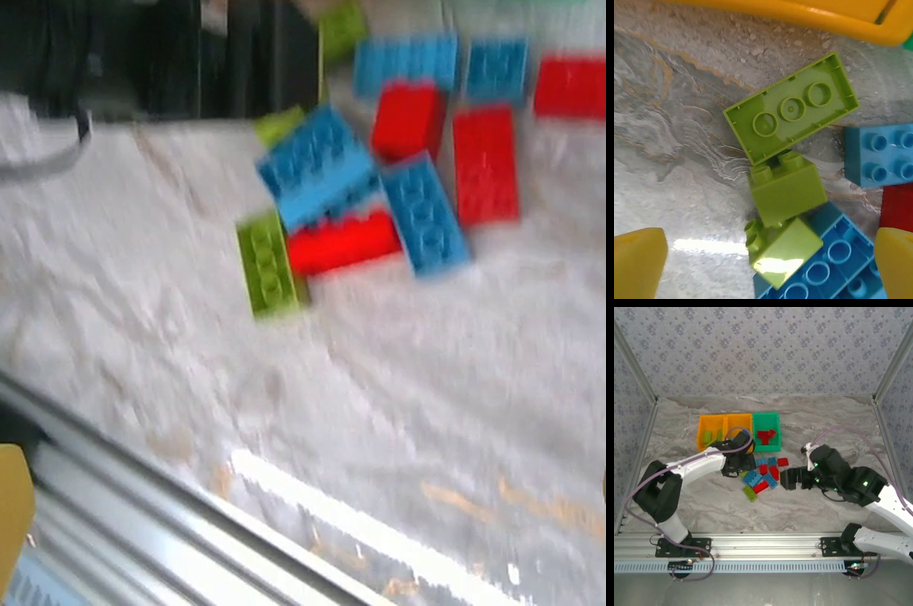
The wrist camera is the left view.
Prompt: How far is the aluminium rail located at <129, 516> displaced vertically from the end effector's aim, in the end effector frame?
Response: Down by 258 mm.

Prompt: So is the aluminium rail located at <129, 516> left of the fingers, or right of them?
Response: Left.

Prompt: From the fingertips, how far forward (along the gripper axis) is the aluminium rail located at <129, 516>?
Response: 206 mm.

